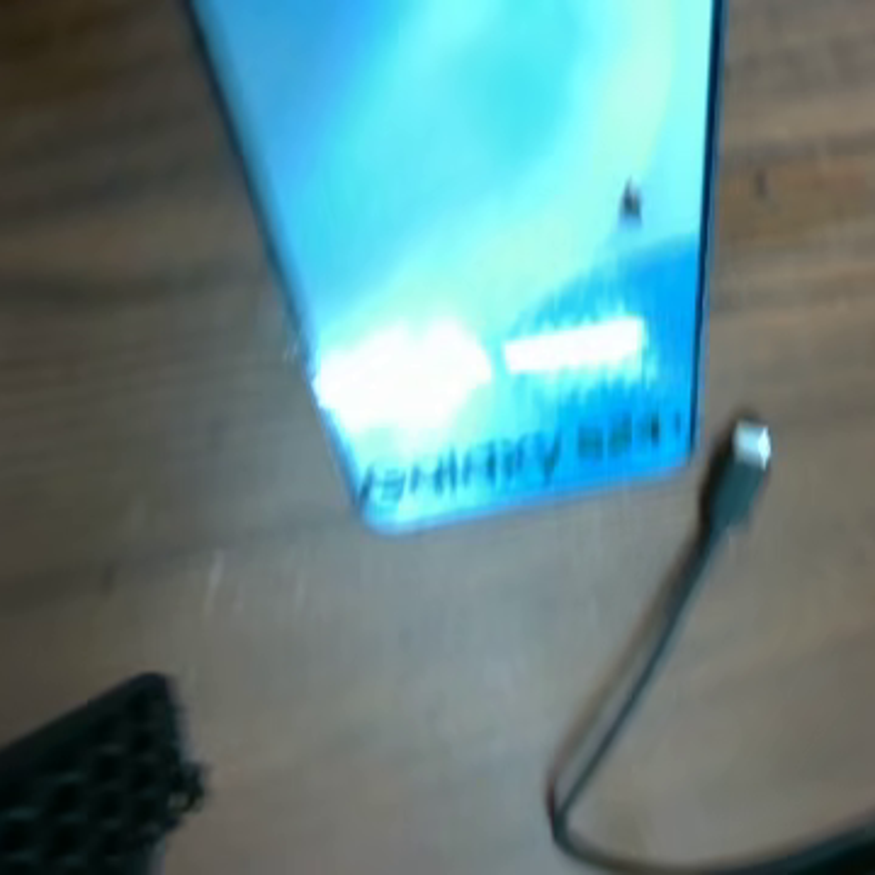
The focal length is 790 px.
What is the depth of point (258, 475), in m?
0.163
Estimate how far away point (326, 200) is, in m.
0.121
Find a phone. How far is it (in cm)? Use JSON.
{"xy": [475, 134], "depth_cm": 11.9}
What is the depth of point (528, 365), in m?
0.149
